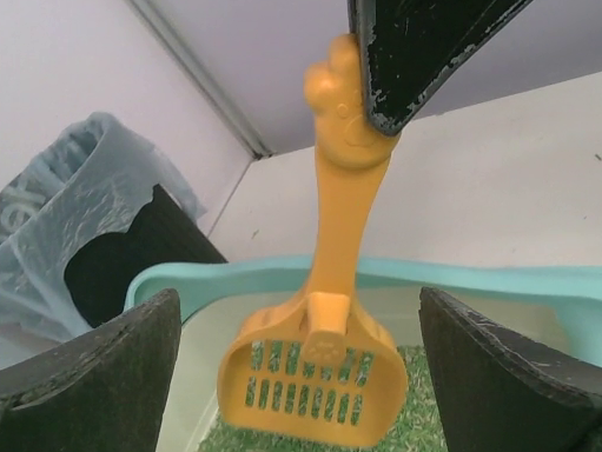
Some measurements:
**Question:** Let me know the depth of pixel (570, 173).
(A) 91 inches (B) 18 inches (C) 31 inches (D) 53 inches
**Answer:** (B)

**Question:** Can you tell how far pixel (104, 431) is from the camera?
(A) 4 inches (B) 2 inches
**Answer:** (A)

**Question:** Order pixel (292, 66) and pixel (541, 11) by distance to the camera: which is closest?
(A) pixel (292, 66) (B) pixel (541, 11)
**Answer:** (B)

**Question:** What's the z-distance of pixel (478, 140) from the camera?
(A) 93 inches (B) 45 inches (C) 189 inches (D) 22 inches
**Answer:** (D)

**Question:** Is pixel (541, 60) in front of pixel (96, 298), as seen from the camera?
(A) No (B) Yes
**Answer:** (A)

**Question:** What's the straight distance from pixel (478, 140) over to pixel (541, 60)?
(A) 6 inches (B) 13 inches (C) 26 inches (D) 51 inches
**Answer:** (A)

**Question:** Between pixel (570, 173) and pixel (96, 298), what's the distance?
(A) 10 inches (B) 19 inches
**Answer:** (B)

